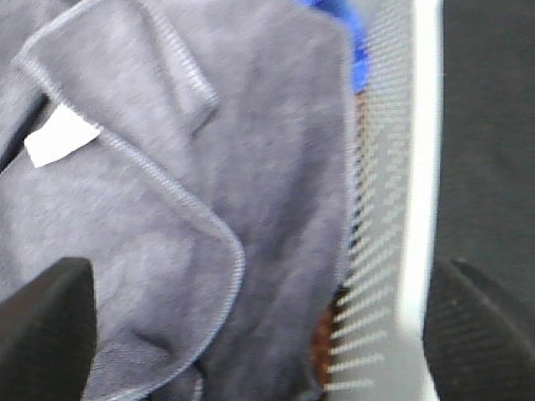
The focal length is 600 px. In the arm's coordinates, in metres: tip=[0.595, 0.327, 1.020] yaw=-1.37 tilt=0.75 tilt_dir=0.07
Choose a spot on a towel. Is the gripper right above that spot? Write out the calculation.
Towel: pixel (121, 209)
Spot straight below the gripper: (209, 350)
Error right in the picture ≈ -0.051 m
Error up in the picture ≈ 0.076 m
Picture right, in the arm's axes = (cos(yaw), sin(yaw)) = (cos(-1.37), sin(-1.37)) = (0.199, -0.980)
Picture up, in the arm's axes = (-sin(yaw), cos(yaw)) = (0.980, 0.199)
Move = error right * picture right + error up * picture up = -0.051 * (0.199, -0.980) + 0.076 * (0.980, 0.199) = (0.064, 0.065) m
Goal = tip + move = (0.595, 0.327) + (0.064, 0.065) = (0.659, 0.392) m
Length of the move = sqrt(0.064^2 + 0.065^2) = 0.091 m
Lined up (within 0.02 m)? 0.091 >= 0.02, so no
